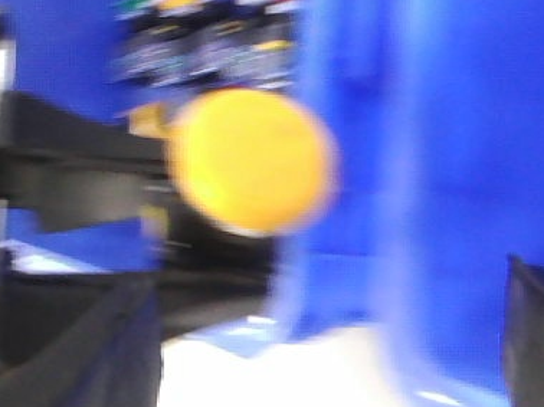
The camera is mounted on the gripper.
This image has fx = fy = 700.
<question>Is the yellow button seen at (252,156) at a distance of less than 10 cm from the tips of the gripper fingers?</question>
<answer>Yep.</answer>
